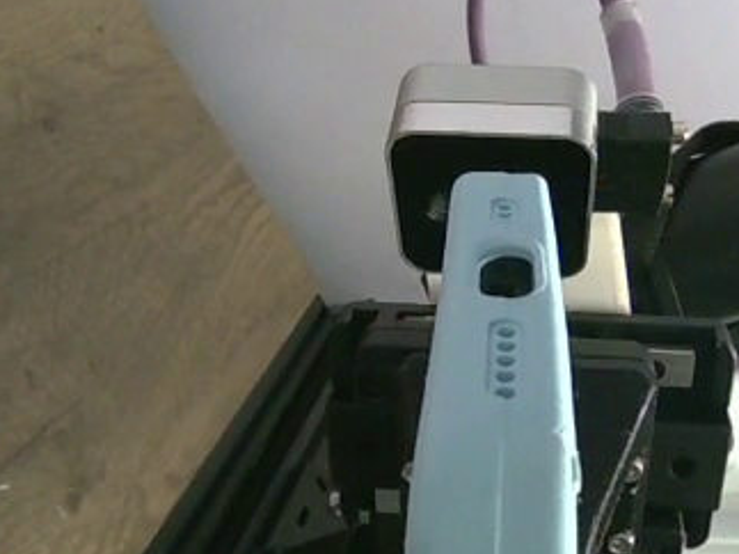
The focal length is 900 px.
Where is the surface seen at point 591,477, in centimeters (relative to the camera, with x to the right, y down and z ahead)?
(4.5, 4.1, 17.8)

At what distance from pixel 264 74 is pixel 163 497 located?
1.167 feet

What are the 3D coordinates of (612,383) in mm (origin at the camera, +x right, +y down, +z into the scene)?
(54, 24, 194)

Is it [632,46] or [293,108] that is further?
[293,108]

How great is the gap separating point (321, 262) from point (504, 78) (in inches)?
22.94

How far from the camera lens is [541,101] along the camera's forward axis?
18.0 centimetres

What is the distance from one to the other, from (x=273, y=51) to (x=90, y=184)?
8.78 inches

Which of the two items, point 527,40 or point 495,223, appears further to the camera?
point 527,40

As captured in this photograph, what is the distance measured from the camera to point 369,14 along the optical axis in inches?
26.39

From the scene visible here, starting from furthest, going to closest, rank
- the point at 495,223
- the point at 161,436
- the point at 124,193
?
the point at 124,193 → the point at 161,436 → the point at 495,223

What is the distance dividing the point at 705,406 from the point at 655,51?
473mm

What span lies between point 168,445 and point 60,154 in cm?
17.1

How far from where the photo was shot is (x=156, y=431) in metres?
0.49

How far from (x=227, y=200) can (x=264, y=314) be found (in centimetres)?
8.6

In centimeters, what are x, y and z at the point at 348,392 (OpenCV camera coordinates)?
(-0.5, 3.0, 23.5)

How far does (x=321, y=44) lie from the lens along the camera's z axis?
68.8cm

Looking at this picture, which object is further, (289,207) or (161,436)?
(289,207)

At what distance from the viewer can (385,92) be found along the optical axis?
0.69 m

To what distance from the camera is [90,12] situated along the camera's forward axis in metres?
0.60

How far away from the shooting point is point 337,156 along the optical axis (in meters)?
0.72

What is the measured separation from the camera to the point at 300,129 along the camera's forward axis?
719mm

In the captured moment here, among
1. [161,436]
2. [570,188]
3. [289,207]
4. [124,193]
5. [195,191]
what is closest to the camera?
[570,188]

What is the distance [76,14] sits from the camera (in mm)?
583
